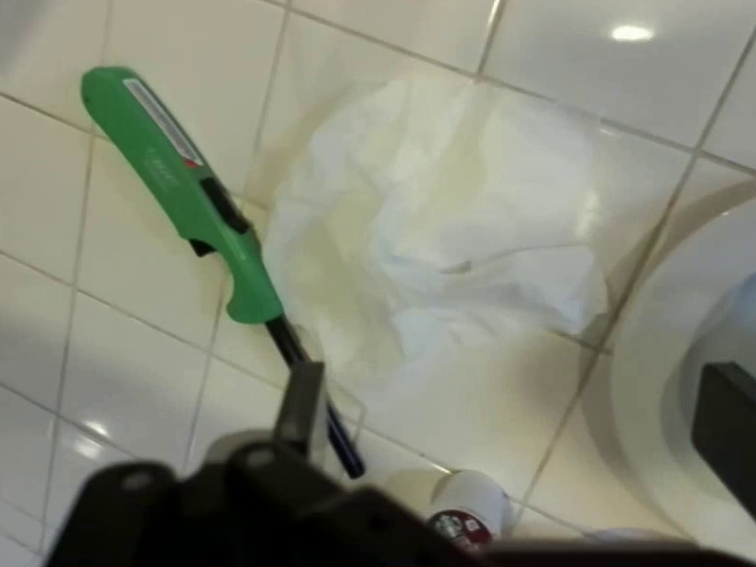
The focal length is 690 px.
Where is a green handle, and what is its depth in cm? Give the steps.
Pixel: (126, 108)
Edges: (100, 68), (273, 318)
Span in the image = sqrt((273 - 100)**2 + (318 - 68)**2) = 304 px
True span ~ 17.4 cm
Distance from the camera = focal length * true span / span in the image = 690 * 17.4 / 304 = 39.5 cm
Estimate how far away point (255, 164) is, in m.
0.41
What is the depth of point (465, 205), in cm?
37.0
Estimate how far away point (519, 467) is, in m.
0.41
